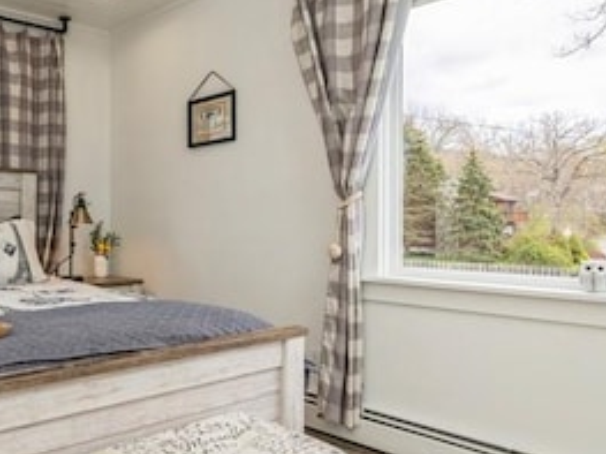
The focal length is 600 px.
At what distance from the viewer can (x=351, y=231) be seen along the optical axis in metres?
2.82

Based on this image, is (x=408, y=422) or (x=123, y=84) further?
(x=123, y=84)

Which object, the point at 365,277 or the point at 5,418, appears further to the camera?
the point at 365,277

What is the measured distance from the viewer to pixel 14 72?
3536 millimetres

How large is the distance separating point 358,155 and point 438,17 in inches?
27.4

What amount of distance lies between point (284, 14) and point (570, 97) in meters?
1.39

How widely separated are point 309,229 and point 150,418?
1.56m

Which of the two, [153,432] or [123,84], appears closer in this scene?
[153,432]

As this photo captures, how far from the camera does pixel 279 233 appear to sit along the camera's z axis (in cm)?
324

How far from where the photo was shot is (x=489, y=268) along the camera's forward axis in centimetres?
273

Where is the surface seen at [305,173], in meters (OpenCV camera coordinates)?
(-0.02, -0.26, 3.13)

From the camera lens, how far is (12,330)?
1678 millimetres

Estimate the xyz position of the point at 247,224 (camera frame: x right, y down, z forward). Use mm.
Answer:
(-337, -10, 3387)

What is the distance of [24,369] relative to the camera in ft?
4.63

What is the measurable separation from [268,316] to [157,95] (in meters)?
1.65

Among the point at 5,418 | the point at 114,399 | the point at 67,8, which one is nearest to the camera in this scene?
the point at 5,418

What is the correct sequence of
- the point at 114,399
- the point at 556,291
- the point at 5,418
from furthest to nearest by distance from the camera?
1. the point at 556,291
2. the point at 114,399
3. the point at 5,418

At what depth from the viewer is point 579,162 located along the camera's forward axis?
256 centimetres

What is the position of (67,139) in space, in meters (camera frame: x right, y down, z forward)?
(-1.65, -0.61, 3.95)

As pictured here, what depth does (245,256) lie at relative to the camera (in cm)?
340

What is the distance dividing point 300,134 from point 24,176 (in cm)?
174

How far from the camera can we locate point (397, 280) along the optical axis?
2.79 m

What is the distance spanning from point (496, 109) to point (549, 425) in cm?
125
